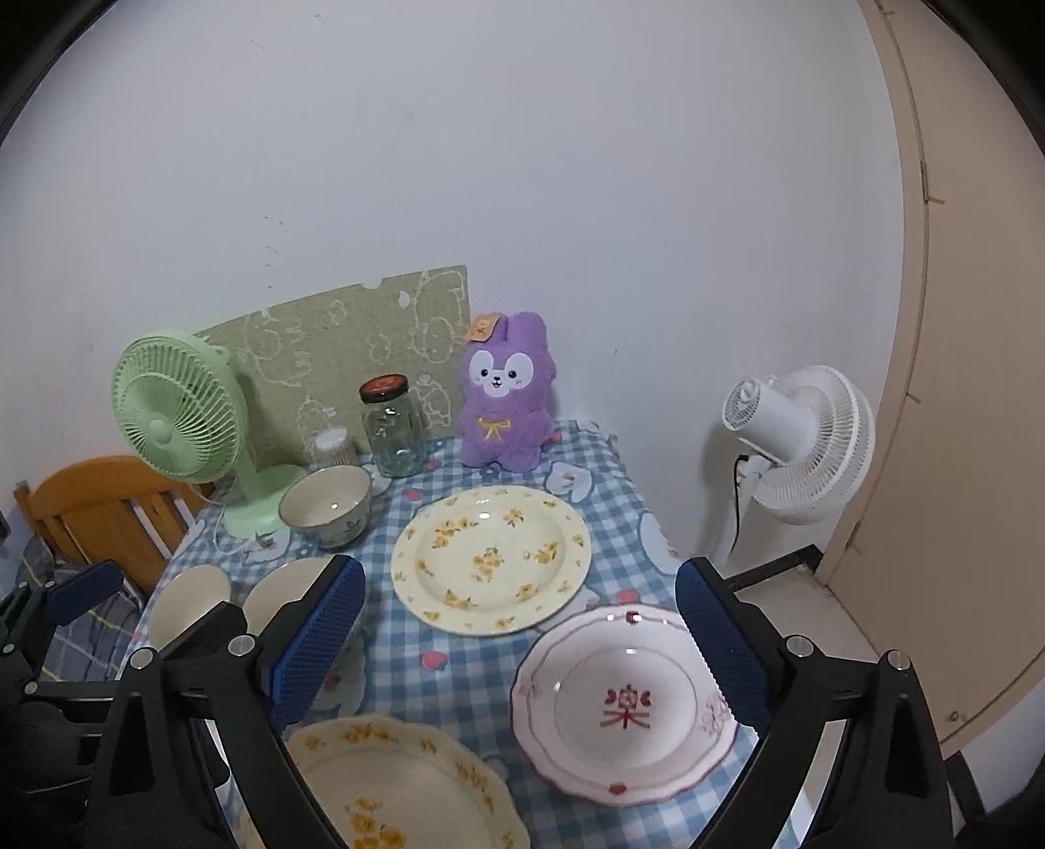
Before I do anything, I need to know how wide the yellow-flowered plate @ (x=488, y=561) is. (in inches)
Approximately 8 in.

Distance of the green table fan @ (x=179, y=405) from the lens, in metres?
It's 0.33 m away.

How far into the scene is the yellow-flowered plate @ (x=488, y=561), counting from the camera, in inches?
Looks like 17 in.

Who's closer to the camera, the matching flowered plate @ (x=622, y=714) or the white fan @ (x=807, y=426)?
The matching flowered plate is in front.

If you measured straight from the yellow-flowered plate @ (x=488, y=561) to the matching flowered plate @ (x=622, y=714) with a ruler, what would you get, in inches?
It's about 9 in.

